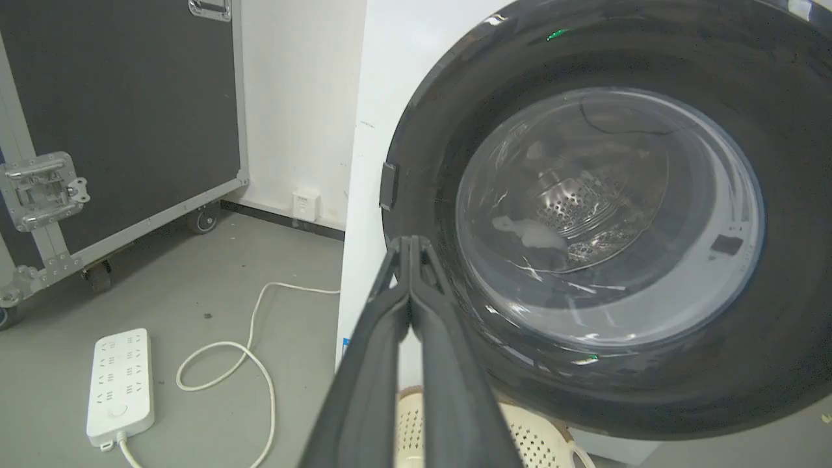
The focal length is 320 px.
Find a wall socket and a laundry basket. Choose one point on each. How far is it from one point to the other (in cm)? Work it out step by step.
Wall socket: at (119, 411), depth ~ 52.5 cm
Laundry basket: at (544, 449), depth ~ 51.1 cm
Offset across the image ~ 72.8 cm
Depth offset = 52.5 - 51.1 = 1.4 cm
Total distance = sqrt(offset across the image**2 + depth offset**2) = sqrt(72.8**2 + 1.4**2) = 72.8 cm
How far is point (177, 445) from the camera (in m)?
0.523
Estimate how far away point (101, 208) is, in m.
0.684
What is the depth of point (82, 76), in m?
0.582
